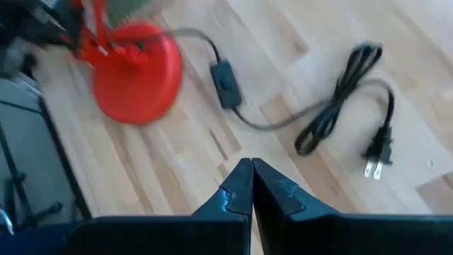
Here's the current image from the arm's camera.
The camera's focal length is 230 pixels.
the inline switch len: 2.8 in.
the coiled plug vs the inline switch nearer: The coiled plug.
width of the inline switch: 1.0 in.
